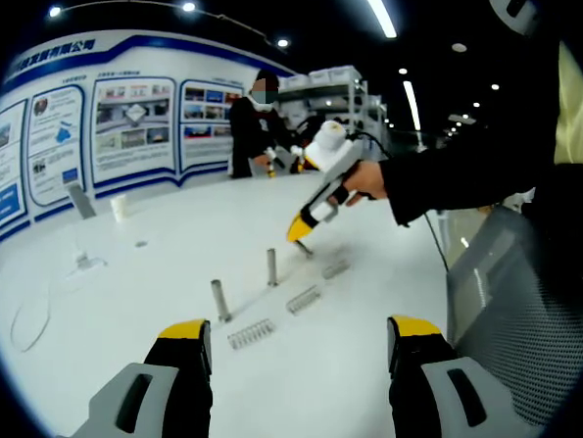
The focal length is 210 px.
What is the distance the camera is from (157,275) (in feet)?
0.976

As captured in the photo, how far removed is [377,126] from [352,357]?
3695 mm

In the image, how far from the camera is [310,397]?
13.3 cm

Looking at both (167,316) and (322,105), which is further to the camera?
(322,105)

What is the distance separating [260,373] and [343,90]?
2.878 m

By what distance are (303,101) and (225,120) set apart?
4.413 ft

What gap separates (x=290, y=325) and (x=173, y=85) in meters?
2.457

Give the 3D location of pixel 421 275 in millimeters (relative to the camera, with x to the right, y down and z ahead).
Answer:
(228, 99, 303)

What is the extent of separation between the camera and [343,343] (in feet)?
0.633

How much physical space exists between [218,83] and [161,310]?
105.55 inches

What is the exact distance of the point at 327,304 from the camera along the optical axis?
256mm

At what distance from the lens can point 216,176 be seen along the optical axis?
96.36 inches

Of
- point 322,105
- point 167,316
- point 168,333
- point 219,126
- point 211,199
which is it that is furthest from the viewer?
point 322,105

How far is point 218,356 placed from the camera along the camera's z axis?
17.2 cm

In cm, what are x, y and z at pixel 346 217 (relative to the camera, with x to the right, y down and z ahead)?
(16.2, -0.6, 60.1)

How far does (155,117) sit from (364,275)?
2.287 m

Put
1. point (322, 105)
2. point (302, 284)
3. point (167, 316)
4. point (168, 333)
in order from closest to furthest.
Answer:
point (168, 333) → point (167, 316) → point (302, 284) → point (322, 105)

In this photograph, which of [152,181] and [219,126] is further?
[219,126]

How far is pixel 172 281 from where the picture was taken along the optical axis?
0.288 meters

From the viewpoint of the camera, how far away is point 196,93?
74.47 inches

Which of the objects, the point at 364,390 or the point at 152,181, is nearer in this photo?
the point at 364,390

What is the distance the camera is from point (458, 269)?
0.273m

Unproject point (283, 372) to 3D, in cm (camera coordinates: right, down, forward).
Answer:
(-0.8, 14.7, 15.9)
